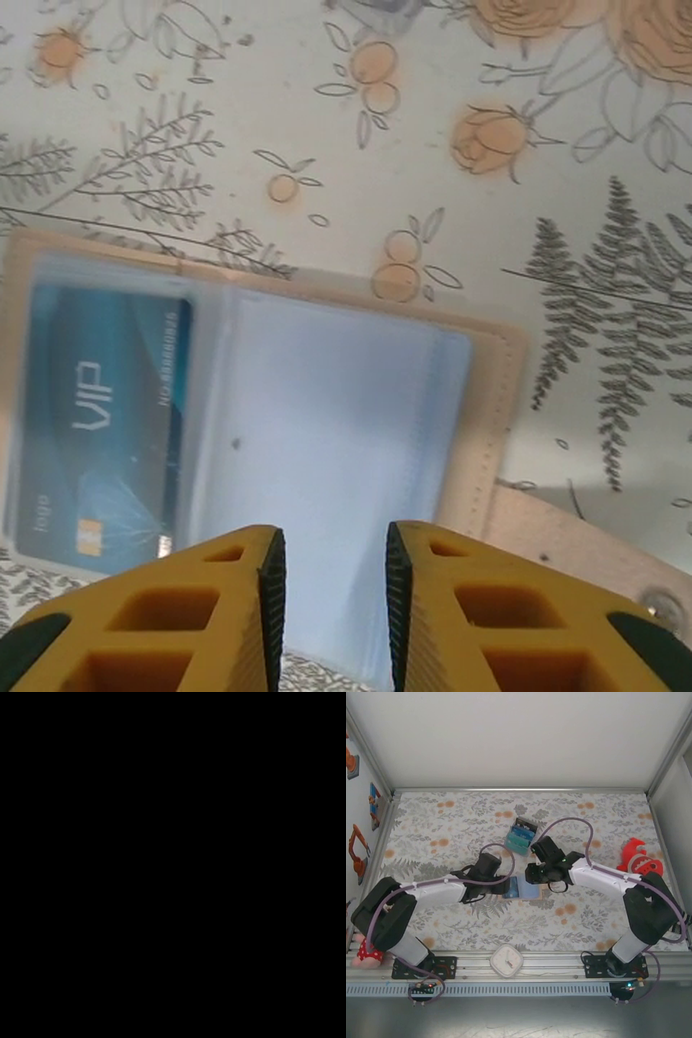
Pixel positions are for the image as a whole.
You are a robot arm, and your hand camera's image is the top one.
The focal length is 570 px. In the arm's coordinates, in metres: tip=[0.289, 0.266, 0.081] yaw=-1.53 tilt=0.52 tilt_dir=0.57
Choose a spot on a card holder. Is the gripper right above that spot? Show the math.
Card holder: at (493, 418)
Going straight down, the gripper lands at: (403, 466)
Offset right in the image ≈ 0.025 m
Offset up in the image ≈ 0.014 m
Image right, in the arm's axes = (cos(yaw), sin(yaw)) = (cos(-1.53), sin(-1.53)) = (0.041, -0.999)
Image up, in the arm's axes = (-sin(yaw), cos(yaw)) = (0.999, 0.041)
Move = offset right * image right + offset up * image up = 0.025 * (0.041, -0.999) + 0.014 * (0.999, 0.041) = (0.015, -0.024) m
Target = tip + move = (0.289, 0.266) + (0.015, -0.024) = (0.304, 0.242) m
Distance to move = sqrt(0.015^2 + (-0.024)^2) = 0.028 m
Lined up (within 0.02 m)? 0.028 >= 0.02, so no
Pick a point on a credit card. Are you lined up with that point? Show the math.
Credit card: at (101, 418)
Going straight down, the gripper lands at: (403, 466)
Offset right in the image ≈ -0.091 m
Offset up in the image ≈ 0.011 m
Image right, in the arm's axes = (cos(yaw), sin(yaw)) = (cos(-1.53), sin(-1.53)) = (0.041, -0.999)
Image up, in the arm's axes = (-sin(yaw), cos(yaw)) = (0.999, 0.041)
Move = offset right * image right + offset up * image up = -0.091 * (0.041, -0.999) + 0.011 * (0.999, 0.041) = (0.007, 0.091) m
Target = tip + move = (0.289, 0.266) + (0.007, 0.091) = (0.296, 0.357) m
Distance to move = sqrt(0.007^2 + 0.091^2) = 0.091 m
Lined up (within 0.02 m)? 0.091 >= 0.02, so no
